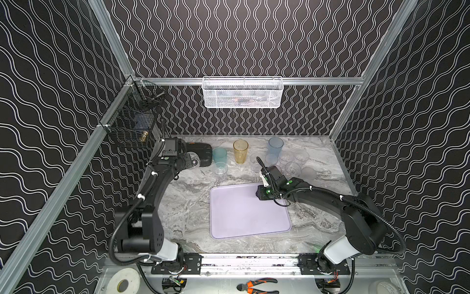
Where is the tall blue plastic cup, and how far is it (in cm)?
(275, 144), 99.4 cm
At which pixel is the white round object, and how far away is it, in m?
(383, 287), 0.712 m
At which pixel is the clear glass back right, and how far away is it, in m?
(301, 155), 1.070 m
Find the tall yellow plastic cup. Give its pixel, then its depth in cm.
(240, 149), 97.5 cm
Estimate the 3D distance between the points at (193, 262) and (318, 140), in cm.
101.3
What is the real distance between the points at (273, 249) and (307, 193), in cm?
37.1
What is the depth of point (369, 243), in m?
0.436
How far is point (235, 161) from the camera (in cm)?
109.4
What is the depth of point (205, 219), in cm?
88.0
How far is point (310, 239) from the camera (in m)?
0.824
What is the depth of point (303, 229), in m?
0.852
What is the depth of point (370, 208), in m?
0.466
